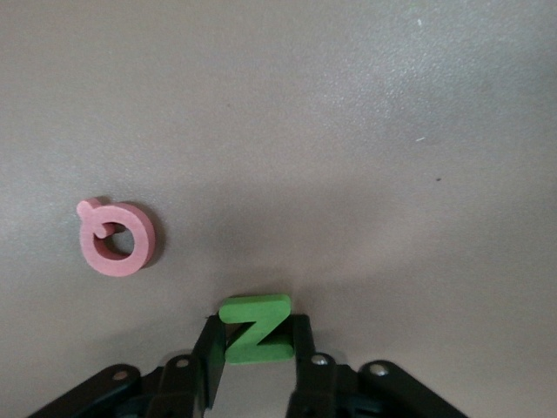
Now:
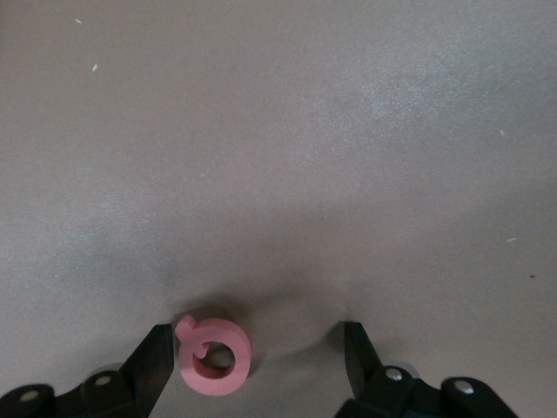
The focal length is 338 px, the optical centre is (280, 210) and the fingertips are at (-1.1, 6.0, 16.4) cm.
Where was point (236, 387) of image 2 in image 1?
[133, 269]
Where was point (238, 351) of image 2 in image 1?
[137, 234]
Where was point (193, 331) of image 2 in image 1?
[94, 210]
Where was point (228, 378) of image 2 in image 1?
[125, 261]
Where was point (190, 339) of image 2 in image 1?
[90, 217]
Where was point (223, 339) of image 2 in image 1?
[122, 220]
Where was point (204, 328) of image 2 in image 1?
[106, 208]
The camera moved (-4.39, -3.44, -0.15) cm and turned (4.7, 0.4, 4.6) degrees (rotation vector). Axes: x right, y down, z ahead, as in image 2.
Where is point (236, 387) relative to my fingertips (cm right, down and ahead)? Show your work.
Match in image 1: (133, 269)
Lens distortion: small
Without the rotation = (133, 269) rotated by (-4.7, -0.4, -4.6) degrees = (134, 310)
Parallax in x = 134 - 236 = -102 px
Pixels from centre = 134 - 280 = -146 px
Depth = (focal length · move right - pixels from centre · move ahead) / parallax = (338 · (-4.39) - (-146) · (-0.15)) / (-102) = (-1483.82 - 21.9) / (-102) = -1505.72 / (-102) = 14.8 cm
Right of the camera = (x - centre x) · depth / focal length = (236 - 280) · 14.8 / 338 = -1.9 cm
Down from the camera = (y - centre y) · depth / focal length = (387 - 210) · 14.8 / 338 = 7.8 cm
From the fingertips = (right, down, depth) - fingertips = (-1.9, 7.8, 14.8) - (-1.1, 6.0, 16.4) = (-0.8, 1.8, -1.6) cm
Between the fingers? maybe
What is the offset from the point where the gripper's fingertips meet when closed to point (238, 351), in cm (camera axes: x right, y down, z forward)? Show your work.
Match in image 1: (137, 234)
Lens distortion: small
Without the rotation = (137, 234) rotated by (-4.7, -0.4, -4.6) degrees = (136, 274)
Parallax in x = 136 - 238 = -102 px
Pixels from centre = 136 - 280 = -144 px
Depth = (focal length · move right - pixels from centre · move ahead) / parallax = (338 · (-4.39) - (-144) · (-0.15)) / (-102) = (-1483.82 - 21.6) / (-102) = -1505.42 / (-102) = 14.8 cm
Right of the camera = (x - centre x) · depth / focal length = (238 - 280) · 14.8 / 338 = -1.8 cm
Down from the camera = (y - centre y) · depth / focal length = (351 - 210) · 14.8 / 338 = 6.2 cm
From the fingertips = (right, down, depth) - fingertips = (-1.8, 6.2, 14.8) - (-1.1, 6.0, 16.4) = (-0.7, 0.2, -1.6) cm
Between the fingers? yes
